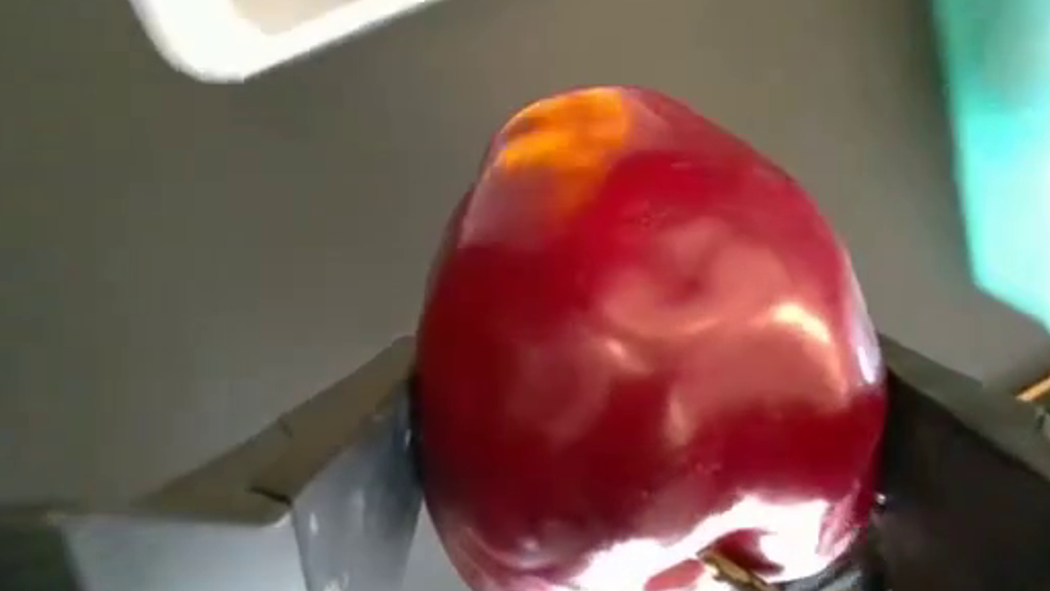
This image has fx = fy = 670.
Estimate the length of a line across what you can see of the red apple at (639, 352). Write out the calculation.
True size ≈ 5.7 cm
Edge pixels: (419, 363), (874, 342)
Size in the image = sqrt((874 - 419)^2 + (363 - 342)^2) = 455 px
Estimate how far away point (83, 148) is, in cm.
25.1
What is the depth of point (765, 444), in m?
0.074
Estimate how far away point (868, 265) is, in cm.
32.0
